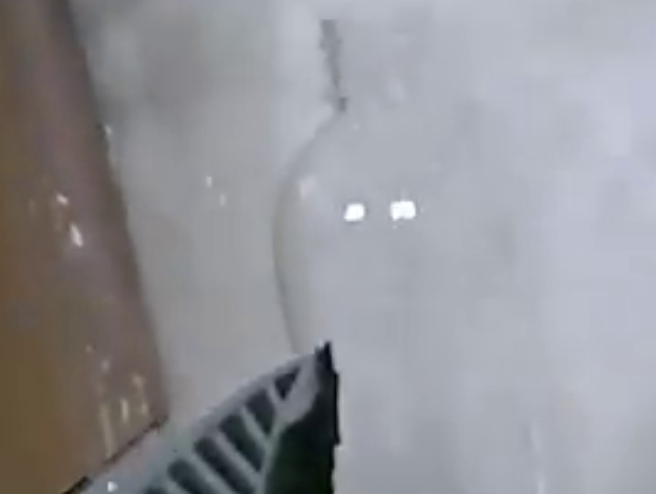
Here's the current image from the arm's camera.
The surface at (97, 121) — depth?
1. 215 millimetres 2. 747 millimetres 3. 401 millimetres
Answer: 1
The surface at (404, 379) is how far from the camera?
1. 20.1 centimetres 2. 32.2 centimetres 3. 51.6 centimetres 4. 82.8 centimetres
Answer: 1
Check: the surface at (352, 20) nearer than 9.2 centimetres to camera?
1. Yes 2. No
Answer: 2
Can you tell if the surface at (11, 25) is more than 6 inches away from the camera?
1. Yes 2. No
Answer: 1
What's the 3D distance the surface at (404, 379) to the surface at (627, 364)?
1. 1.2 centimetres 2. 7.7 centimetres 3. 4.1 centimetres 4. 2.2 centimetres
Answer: 3
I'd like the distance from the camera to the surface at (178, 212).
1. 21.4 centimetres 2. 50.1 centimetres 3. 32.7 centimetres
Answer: 1
